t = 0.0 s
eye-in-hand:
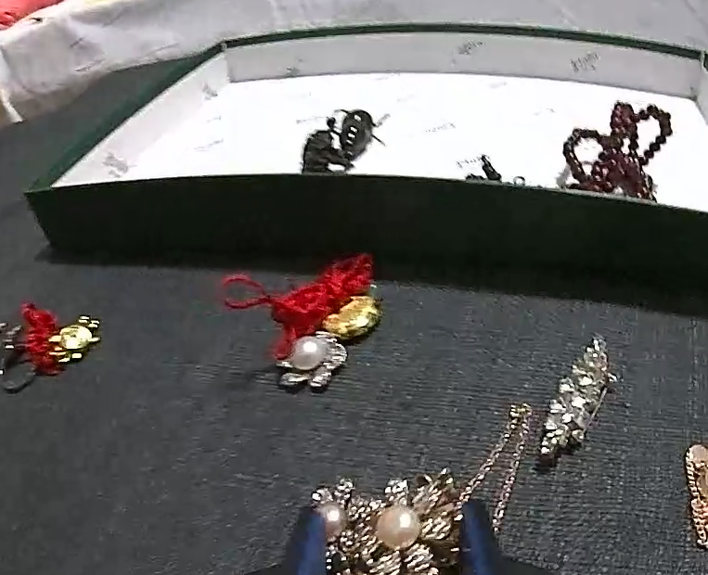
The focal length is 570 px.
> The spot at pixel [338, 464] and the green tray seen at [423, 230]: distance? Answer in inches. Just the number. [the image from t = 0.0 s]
3.3
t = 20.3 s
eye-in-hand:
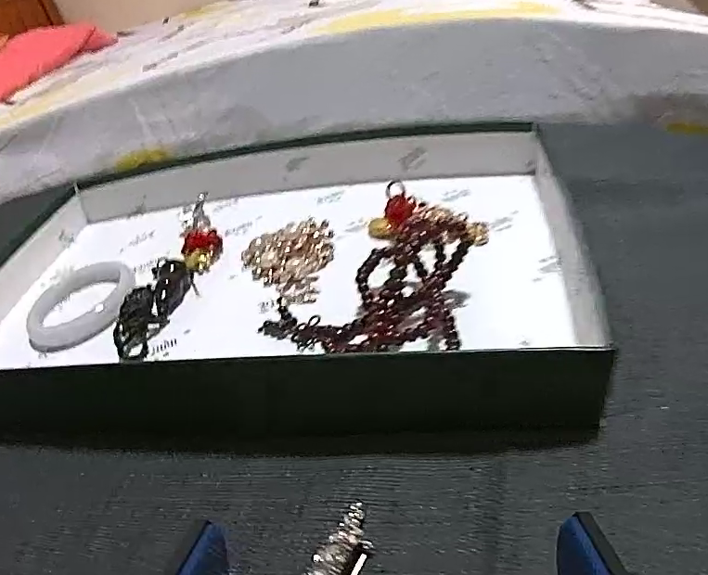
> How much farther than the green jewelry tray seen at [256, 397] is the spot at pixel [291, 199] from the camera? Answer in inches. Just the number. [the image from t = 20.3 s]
6.8
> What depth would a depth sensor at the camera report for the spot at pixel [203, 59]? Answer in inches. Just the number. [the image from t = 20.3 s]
22.8
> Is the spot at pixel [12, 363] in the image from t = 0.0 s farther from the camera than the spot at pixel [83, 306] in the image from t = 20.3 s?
No.
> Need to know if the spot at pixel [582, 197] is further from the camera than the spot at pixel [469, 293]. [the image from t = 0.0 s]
No.
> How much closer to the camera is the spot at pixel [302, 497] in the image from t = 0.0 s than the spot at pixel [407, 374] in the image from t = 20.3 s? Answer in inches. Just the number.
1.2
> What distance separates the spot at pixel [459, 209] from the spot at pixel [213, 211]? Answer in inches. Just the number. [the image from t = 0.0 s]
3.6
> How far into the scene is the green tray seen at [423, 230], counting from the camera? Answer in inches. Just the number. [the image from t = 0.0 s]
7.5
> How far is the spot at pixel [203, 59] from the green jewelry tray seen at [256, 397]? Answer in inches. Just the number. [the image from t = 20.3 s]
20.1
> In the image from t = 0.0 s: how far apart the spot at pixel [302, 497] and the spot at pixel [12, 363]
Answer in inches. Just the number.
5.6
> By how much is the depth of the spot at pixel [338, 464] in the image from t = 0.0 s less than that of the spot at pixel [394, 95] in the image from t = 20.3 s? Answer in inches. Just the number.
14.9
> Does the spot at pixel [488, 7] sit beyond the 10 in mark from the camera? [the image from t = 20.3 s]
Yes.
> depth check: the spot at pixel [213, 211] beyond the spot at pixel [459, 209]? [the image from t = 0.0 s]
Yes.
